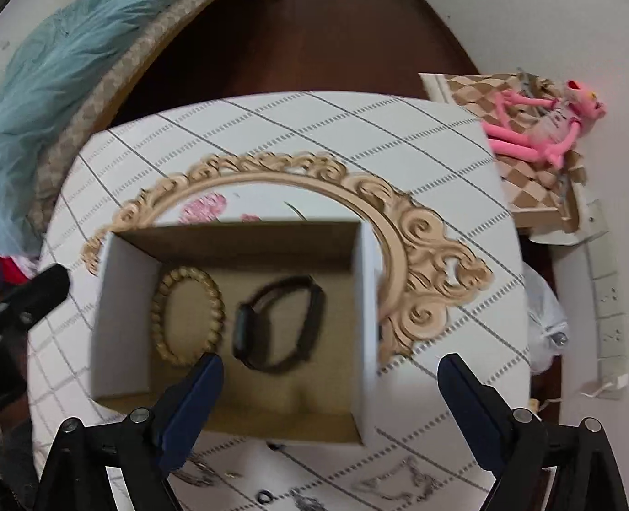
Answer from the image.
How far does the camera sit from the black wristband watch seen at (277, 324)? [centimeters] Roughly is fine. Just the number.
20
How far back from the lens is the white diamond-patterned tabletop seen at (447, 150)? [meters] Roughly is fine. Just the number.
0.25
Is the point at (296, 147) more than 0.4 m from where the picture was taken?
no
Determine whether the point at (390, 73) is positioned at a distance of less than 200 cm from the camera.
yes
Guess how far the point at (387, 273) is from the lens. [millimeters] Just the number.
213
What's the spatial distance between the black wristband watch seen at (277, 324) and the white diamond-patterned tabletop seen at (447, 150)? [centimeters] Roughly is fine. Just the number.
23
